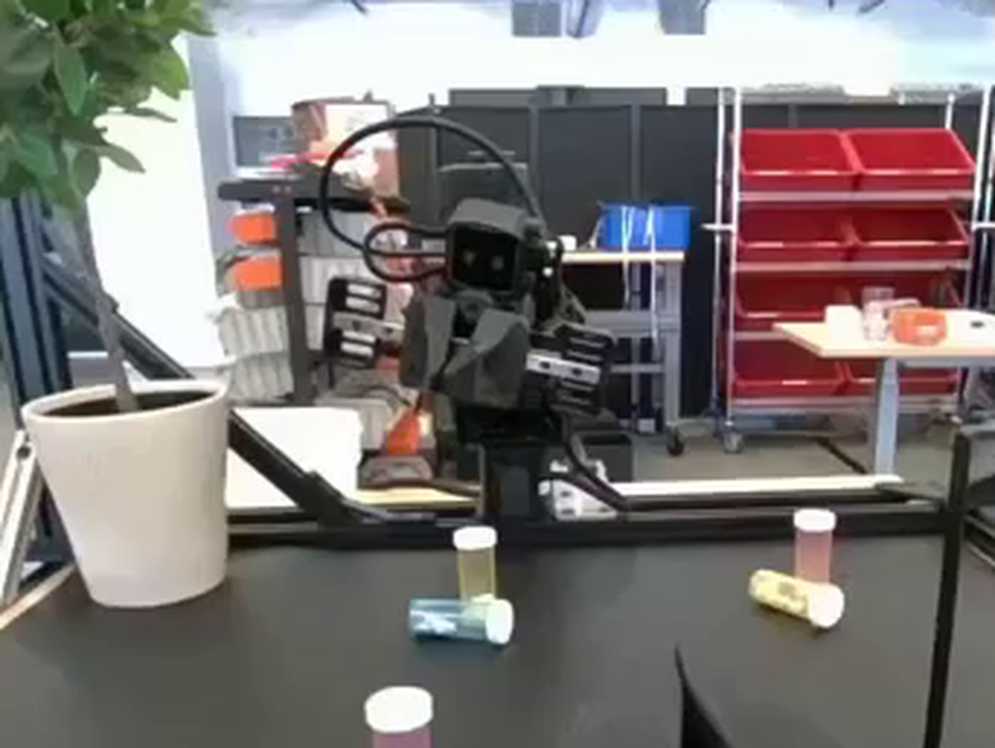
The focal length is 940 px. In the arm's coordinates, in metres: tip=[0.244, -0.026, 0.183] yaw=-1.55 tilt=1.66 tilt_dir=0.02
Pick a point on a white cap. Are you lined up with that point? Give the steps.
White cap: pixel (402, 702)
Spot straight below the gripper: below the image
Offset right in the image ≈ -0.087 m
Offset up in the image ≈ 0.255 m
Image right, in the arm's axes = (cos(yaw), sin(yaw)) = (cos(-1.55), sin(-1.55)) = (0.021, -1.000)
Image up, in the arm's axes = (-sin(yaw), cos(yaw)) = (1.000, 0.021)
Move = offset right × image right + offset up × image up = -0.087 × (0.021, -1.000) + 0.255 × (1.000, 0.021) = (0.253, 0.092) m
Goal = tip + move = (0.244, -0.026) + (0.253, 0.092) = (0.497, 0.066) m
Length of the move = √(0.253² + 0.092²) = 0.269 m
Lined up (within 0.02 m)? 0.269 ≥ 0.02, so no
